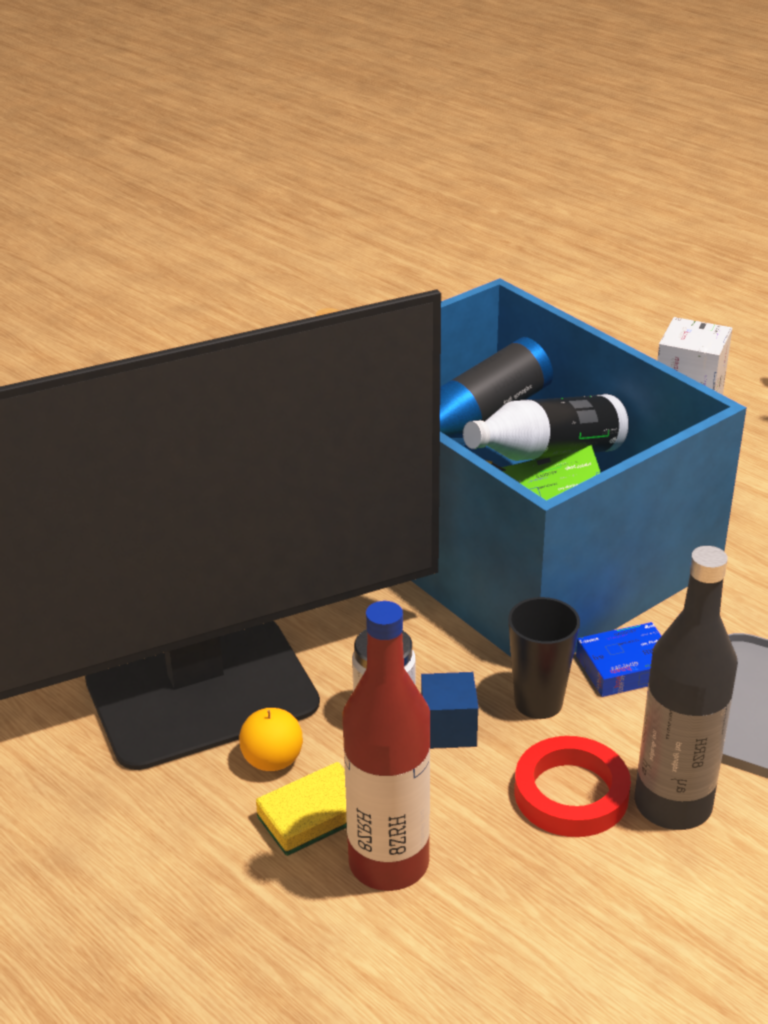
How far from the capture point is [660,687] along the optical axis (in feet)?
4.313

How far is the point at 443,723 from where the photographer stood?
1470 mm

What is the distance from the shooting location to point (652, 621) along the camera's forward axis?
5.402 feet

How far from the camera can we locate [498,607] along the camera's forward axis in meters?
1.583

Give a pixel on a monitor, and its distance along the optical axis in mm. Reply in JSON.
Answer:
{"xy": [213, 515], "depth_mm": 1436}

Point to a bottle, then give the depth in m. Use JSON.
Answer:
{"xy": [688, 704], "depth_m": 1.304}

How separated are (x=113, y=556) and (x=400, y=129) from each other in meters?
1.653

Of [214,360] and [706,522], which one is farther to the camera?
[706,522]

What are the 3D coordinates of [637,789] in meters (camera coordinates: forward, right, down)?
(1.414, 0.245, 0.268)

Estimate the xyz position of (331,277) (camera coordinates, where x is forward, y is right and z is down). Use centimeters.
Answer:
(233.8, -8.4, -37.4)

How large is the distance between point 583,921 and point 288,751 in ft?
1.076

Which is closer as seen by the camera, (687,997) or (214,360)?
(687,997)

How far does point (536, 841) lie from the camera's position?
1.390 metres

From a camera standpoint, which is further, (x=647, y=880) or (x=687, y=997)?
(x=647, y=880)

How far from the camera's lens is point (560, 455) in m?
1.683

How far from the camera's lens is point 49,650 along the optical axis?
1443 mm

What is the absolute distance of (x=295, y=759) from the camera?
1459 mm

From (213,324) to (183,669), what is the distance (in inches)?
32.04

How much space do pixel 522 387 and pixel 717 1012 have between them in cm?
76.3
